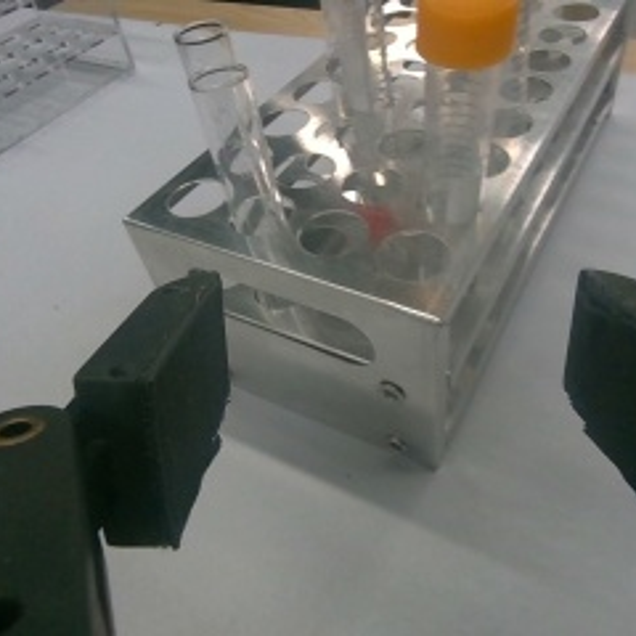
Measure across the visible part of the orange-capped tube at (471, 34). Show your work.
True size ≈ 2.0 cm
Opposite edges: (417, 34), (515, 34)
Apparent size = 515 - 417 = 98 px
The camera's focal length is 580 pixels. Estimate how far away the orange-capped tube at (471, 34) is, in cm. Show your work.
Distance from the camera = focal length · true size / apparent size = 580 · 2.0 / 98 = 11.8 cm
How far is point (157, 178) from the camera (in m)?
0.317
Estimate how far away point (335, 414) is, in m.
0.194
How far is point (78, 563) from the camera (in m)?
0.050
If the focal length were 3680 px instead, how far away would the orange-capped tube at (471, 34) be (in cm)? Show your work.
Distance from the camera = focal length · true size / apparent size = 3680 · 2.0 / 98 = 75.1 cm
